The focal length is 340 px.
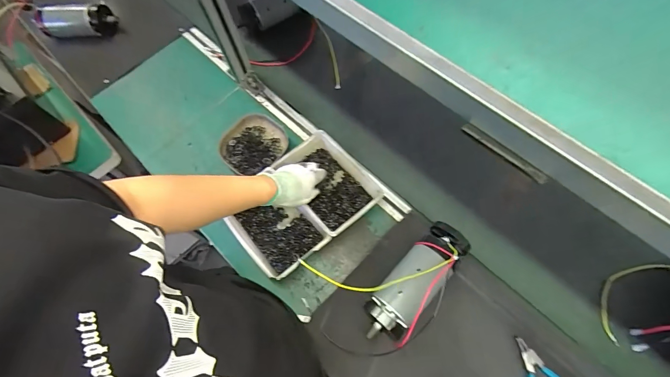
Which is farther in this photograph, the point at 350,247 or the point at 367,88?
the point at 367,88

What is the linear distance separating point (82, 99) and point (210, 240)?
570 millimetres

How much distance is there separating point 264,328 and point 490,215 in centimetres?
53.6

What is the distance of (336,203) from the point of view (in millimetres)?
710

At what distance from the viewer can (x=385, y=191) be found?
70.0cm

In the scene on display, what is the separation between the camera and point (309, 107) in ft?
2.818

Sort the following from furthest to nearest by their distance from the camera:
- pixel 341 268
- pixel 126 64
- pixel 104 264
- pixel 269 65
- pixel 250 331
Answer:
pixel 126 64
pixel 269 65
pixel 341 268
pixel 250 331
pixel 104 264

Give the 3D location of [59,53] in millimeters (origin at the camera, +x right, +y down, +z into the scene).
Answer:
(-805, -393, 992)

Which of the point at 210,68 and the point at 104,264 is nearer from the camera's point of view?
the point at 104,264

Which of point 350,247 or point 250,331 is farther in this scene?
point 350,247

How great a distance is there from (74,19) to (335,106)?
30.23 inches

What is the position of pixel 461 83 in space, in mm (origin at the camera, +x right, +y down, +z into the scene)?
(134, -111, 358)

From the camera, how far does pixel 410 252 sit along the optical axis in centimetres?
62.2

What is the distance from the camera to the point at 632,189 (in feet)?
0.963

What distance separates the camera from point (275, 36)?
94.9 centimetres

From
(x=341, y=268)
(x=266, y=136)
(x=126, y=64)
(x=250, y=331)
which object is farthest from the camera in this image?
(x=126, y=64)

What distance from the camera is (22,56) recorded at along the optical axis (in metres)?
0.917

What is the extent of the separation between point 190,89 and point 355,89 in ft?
1.478

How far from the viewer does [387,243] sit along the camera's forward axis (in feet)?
2.199

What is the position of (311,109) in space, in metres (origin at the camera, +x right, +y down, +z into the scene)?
(-0.059, -0.199, 0.858)

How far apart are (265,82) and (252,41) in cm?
14.8

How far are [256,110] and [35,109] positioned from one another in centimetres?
47.5

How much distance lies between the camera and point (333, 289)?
0.655 m
